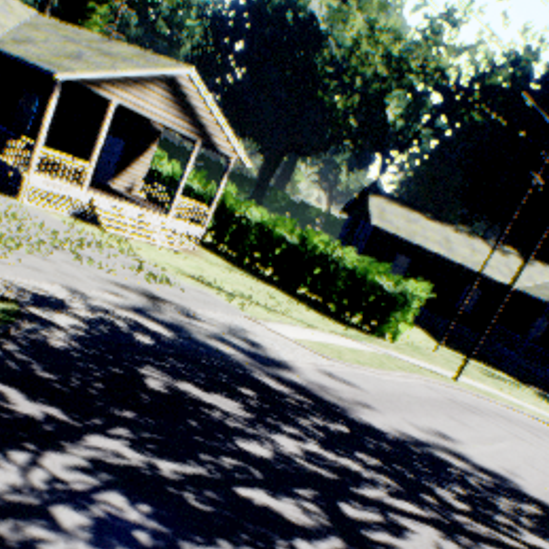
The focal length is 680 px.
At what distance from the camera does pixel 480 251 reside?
158ft

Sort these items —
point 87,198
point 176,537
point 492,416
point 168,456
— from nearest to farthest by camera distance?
point 176,537 → point 168,456 → point 492,416 → point 87,198

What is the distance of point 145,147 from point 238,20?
47922 mm

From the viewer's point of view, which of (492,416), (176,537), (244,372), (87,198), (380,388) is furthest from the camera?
(87,198)

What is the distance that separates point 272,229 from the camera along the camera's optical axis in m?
35.5

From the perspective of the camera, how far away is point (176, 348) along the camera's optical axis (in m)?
15.2

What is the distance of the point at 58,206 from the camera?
26.1 metres

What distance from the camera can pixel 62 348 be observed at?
1188cm

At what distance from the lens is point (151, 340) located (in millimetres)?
14923

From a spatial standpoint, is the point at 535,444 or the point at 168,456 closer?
the point at 168,456

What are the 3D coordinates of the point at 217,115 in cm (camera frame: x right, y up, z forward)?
(-257, 621, 2998)

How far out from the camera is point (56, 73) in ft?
76.8

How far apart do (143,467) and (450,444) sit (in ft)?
37.6

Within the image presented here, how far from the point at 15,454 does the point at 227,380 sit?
7.29m

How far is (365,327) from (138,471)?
25580mm

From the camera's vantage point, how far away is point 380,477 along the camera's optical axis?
508 inches

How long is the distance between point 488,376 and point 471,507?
22.5m

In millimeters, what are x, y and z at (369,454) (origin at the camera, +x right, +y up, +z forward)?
(1962, -3815, 14058)

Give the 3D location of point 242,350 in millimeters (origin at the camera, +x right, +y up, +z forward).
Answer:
(-874, -2079, 17737)

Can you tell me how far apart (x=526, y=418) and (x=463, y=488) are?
14.8m

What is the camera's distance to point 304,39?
77228 mm

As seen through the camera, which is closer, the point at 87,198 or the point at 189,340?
the point at 189,340
